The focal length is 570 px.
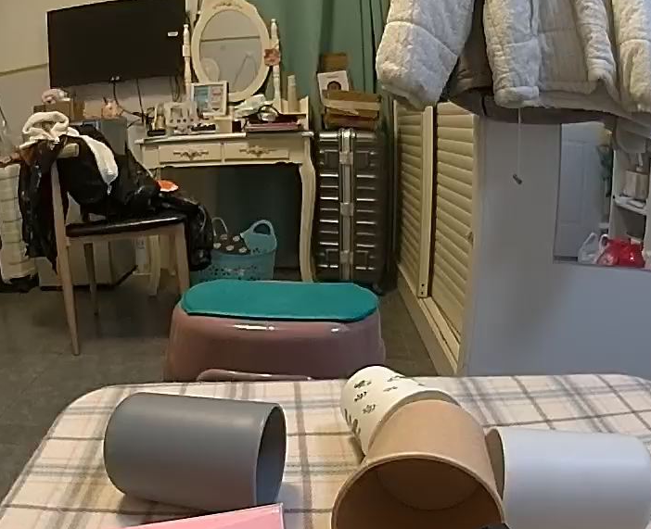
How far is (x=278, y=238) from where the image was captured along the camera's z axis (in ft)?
8.635

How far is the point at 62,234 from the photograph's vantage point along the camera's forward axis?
1705mm

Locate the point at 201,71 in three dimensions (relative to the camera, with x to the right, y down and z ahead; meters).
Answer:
(-0.554, -0.938, 2.588)

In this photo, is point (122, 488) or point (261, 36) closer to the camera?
point (122, 488)

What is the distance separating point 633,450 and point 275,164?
2.360 metres

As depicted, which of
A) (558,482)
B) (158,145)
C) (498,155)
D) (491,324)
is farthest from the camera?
(158,145)

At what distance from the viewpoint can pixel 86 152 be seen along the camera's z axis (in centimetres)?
168.3

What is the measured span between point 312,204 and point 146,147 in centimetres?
74.9

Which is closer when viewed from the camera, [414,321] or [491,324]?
[491,324]

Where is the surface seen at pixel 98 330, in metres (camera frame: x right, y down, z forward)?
(-0.853, 0.236, 2.029)

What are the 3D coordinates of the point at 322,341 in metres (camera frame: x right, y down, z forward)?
(-0.004, 0.106, 0.790)

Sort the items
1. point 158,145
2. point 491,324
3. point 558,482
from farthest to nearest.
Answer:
point 158,145, point 491,324, point 558,482

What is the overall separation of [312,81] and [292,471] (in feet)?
8.119

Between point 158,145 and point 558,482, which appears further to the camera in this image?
point 158,145

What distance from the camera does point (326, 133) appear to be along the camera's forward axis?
235.2 cm

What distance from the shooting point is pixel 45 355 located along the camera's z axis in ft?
5.832

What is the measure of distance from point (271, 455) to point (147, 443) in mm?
80

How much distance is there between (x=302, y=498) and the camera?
341 millimetres

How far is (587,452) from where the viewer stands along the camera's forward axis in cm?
27.9

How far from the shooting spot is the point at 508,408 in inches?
18.22

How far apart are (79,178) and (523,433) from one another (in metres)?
1.700

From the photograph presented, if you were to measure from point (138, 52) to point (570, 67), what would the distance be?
2169 millimetres

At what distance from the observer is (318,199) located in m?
2.404
